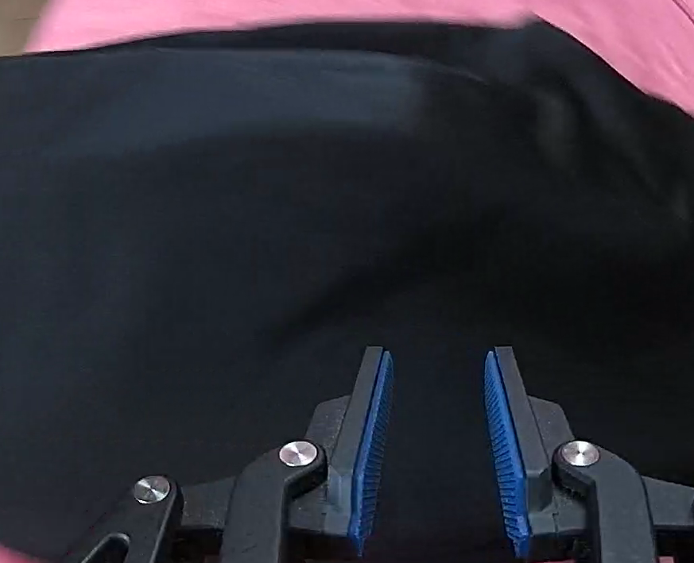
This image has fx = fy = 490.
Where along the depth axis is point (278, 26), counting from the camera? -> Its depth is about 20.0 centimetres.
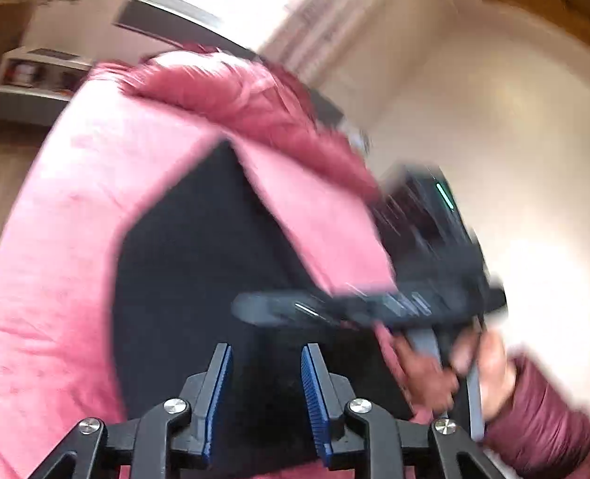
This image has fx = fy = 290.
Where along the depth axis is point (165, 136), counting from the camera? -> Its depth is about 69.4 centimetres.
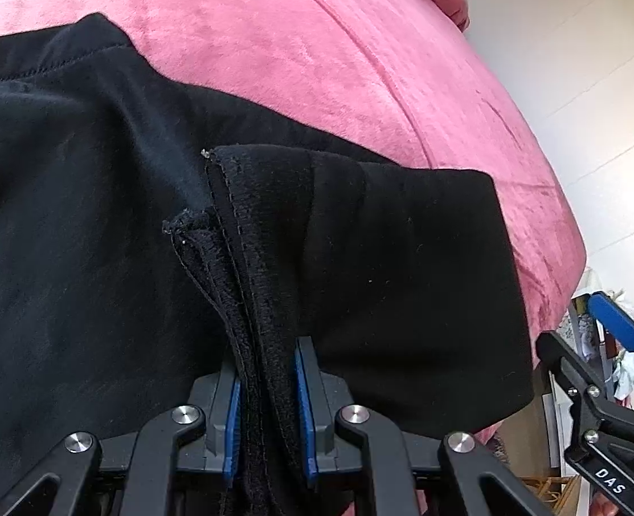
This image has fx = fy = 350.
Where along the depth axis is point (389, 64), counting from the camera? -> Its depth is about 38.4 centimetres.
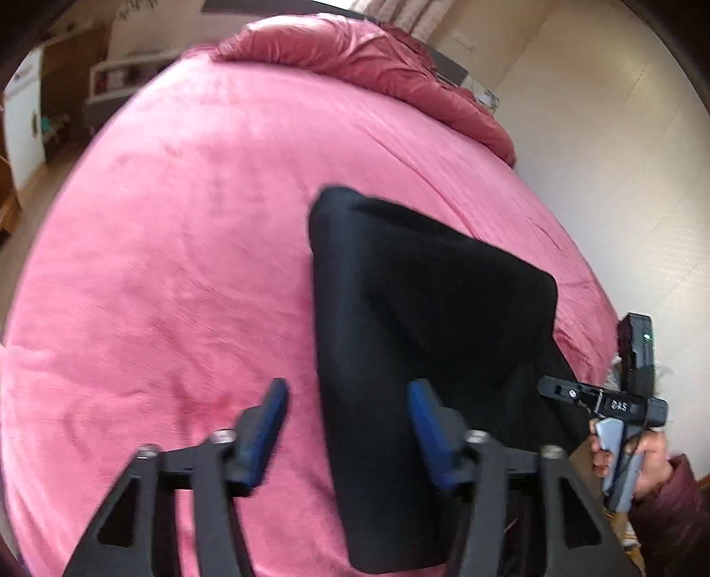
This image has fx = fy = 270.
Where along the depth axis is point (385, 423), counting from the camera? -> Its depth is about 12.9 centimetres.
